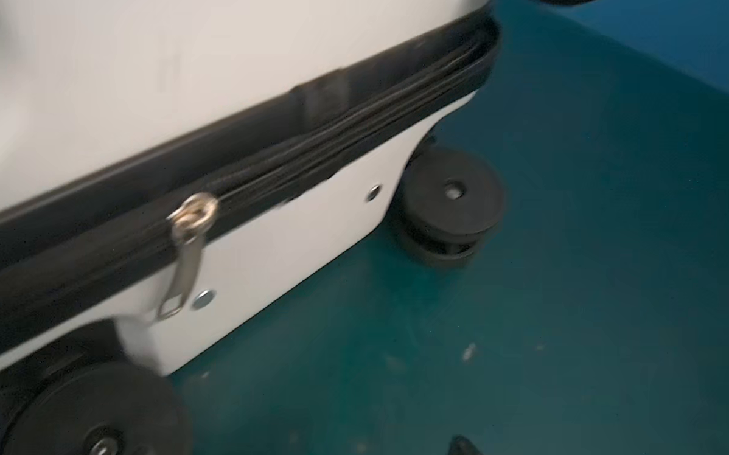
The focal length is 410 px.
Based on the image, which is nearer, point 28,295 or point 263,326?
point 28,295

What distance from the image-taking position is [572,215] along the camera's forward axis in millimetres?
316

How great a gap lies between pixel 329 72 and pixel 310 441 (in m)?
0.145

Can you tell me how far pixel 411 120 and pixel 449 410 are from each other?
0.130 meters

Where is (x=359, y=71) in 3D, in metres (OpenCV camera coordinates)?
(-0.003, -0.053, 0.149)

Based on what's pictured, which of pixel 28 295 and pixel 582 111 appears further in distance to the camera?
pixel 582 111

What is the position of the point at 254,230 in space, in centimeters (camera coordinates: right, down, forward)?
(-4.2, 0.1, 15.0)

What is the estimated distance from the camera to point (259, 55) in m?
0.112

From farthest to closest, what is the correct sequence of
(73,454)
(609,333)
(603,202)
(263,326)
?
1. (603,202)
2. (609,333)
3. (263,326)
4. (73,454)

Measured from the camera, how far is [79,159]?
0.089 metres

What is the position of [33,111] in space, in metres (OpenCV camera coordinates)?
(-0.070, -0.023, 0.076)

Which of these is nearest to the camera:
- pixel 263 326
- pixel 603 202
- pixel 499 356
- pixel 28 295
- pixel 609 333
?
pixel 28 295

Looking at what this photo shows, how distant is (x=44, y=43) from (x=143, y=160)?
0.034m

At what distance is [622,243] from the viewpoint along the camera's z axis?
0.312 m

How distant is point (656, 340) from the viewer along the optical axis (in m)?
0.268

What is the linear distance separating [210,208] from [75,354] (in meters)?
0.066

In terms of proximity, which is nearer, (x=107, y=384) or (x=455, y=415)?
(x=107, y=384)

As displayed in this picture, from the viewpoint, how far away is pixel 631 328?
269 millimetres

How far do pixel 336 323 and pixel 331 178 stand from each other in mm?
84

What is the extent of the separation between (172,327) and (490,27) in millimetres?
200

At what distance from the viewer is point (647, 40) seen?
20.10 inches

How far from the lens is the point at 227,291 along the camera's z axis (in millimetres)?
168

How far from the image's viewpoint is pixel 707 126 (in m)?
0.437
